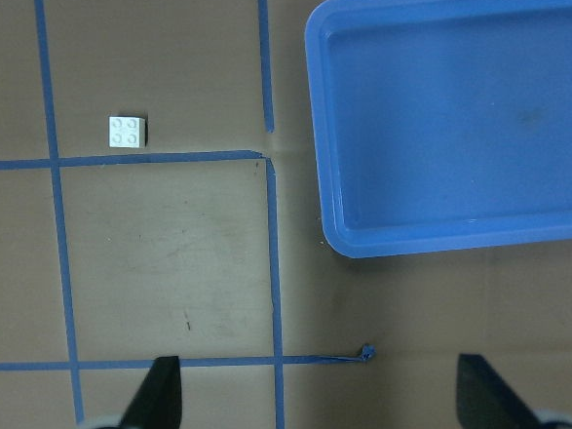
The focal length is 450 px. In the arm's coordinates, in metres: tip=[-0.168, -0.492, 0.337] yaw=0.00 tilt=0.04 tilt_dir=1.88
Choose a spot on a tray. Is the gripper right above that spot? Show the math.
Tray: at (453, 93)
Spot straight below the gripper: (303, 224)
Offset right in the image ~ 0.164 m
Offset up in the image ~ 0.140 m
Image right, in the arm's axes = (cos(yaw), sin(yaw)) = (cos(0.00), sin(0.00)) = (1.000, 0.000)
Image up, in the arm's axes = (-sin(yaw), cos(yaw)) = (0.000, 1.000)
Move = offset right * image right + offset up * image up = 0.164 * (1.000, 0.000) + 0.140 * (0.000, 1.000) = (0.164, 0.140) m
New position = tip + move = (-0.168, -0.492) + (0.164, 0.140) = (-0.004, -0.352) m
Length of the move = sqrt(0.164**2 + 0.140**2) = 0.216 m
Lined up (within 0.02 m)? 0.216 >= 0.02, so no
